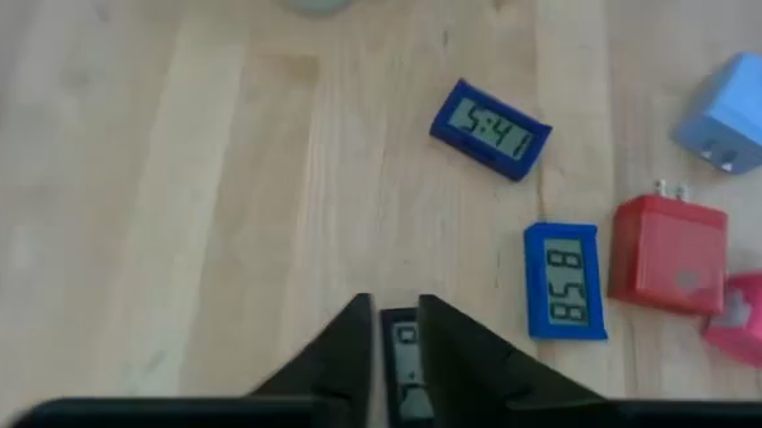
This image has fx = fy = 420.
If the camera rolled a full turn around its lens axis, which side of the image would the red block located at column 667, row 265 be on, left or right?
Right.
If you crop this photo a little at a time from the top edge, which of the red block located at column 667, row 265 or the pinkish-red block located at column 733, row 333 gets cut off first?
The red block.
After turning the picture upside down, would the pinkish-red block located at column 733, row 333 end up nearer the top edge than the red block located at column 667, row 265?
Yes.
